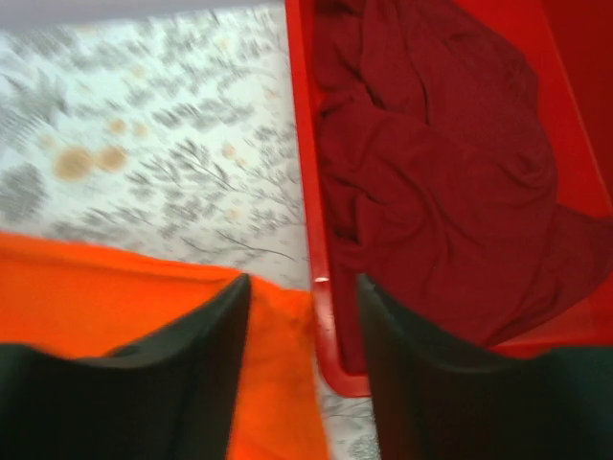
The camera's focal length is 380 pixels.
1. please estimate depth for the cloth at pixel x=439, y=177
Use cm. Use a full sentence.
In this image, the depth of the cloth at pixel x=439, y=177 is roughly 31.9cm.
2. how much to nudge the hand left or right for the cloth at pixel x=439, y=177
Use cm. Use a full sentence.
The TCP must translate sideways to align with the cloth at pixel x=439, y=177, by 11.3cm to the right.
